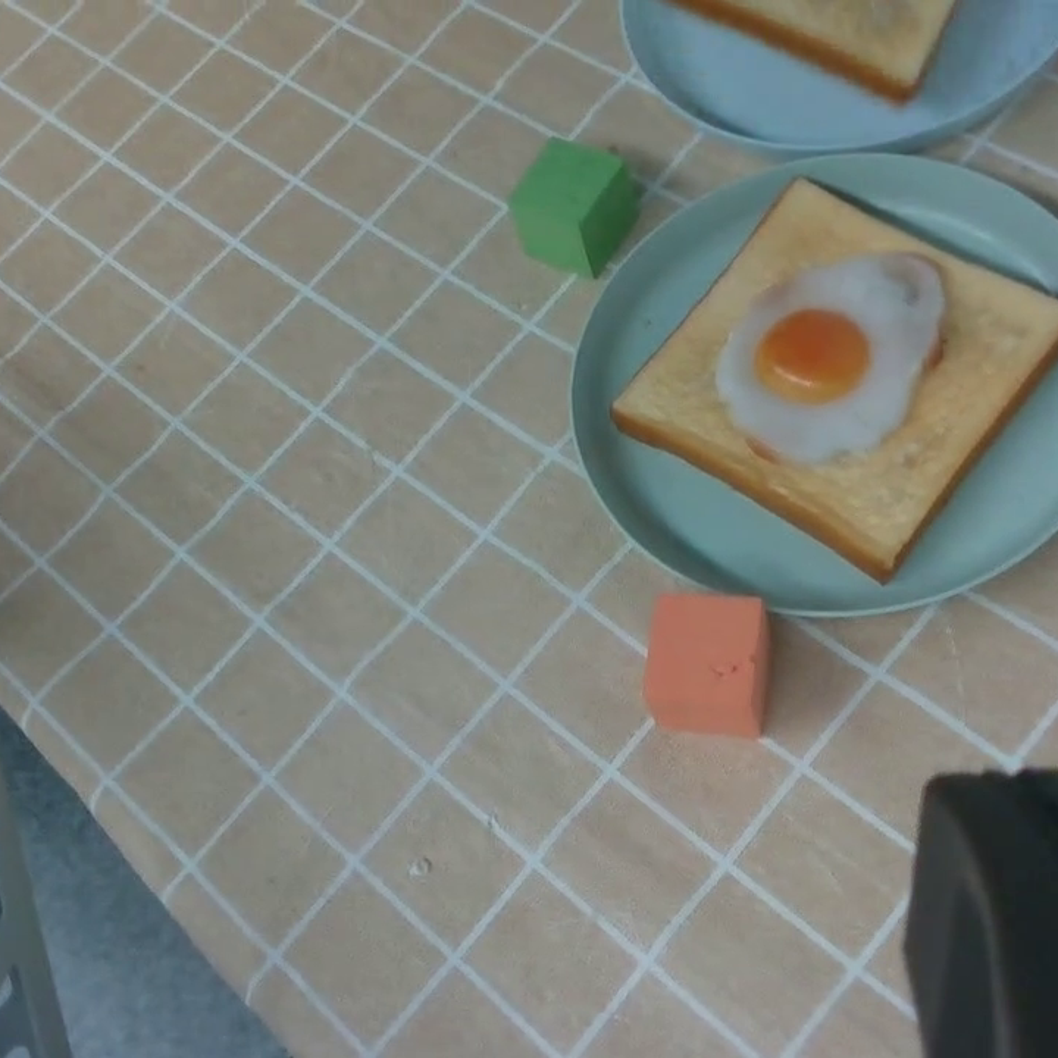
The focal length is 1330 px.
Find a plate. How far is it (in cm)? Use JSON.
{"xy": [709, 534], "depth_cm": 47.1}
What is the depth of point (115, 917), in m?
1.183
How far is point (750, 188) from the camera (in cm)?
51.0
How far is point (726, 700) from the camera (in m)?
0.410
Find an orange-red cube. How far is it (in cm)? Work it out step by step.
Pixel: (709, 641)
Edges: (700, 732), (713, 596)
Size in pixels = √((713 - 700)² + (732 - 596)²) = 137 px
Real size ≈ 4.4 cm
Distance = focal length · real size / size in pixels = 1330 · 4.4 / 137 = 42.7 cm
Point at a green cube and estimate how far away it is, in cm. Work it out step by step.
Pixel: (578, 196)
Edges: (539, 259), (610, 153)
Size in pixels = √((610 - 539)² + (259 - 153)²) = 128 px
Real size ≈ 4.9 cm
Distance = focal length · real size / size in pixels = 1330 · 4.9 / 128 = 50.9 cm
